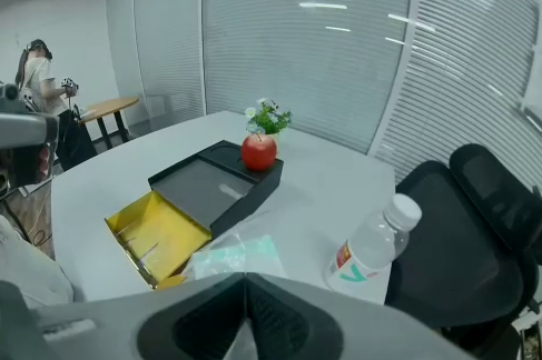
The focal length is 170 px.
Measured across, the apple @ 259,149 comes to 7.5 centimeters.
